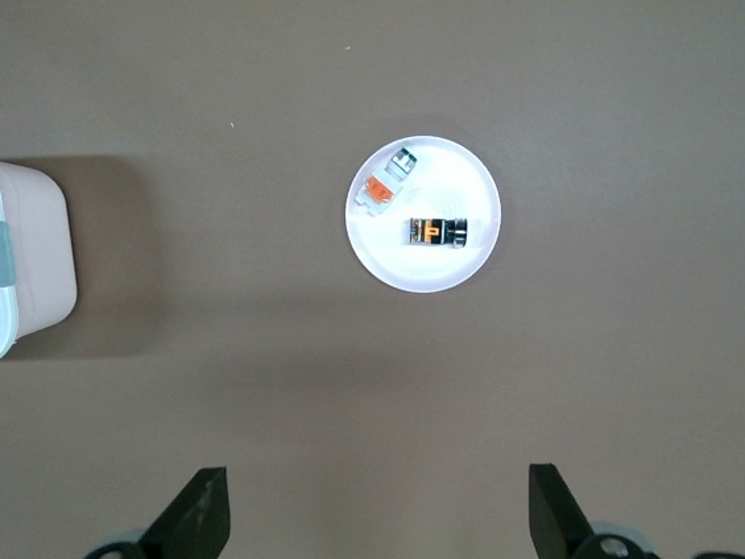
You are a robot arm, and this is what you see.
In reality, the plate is 7.2 inches wide.
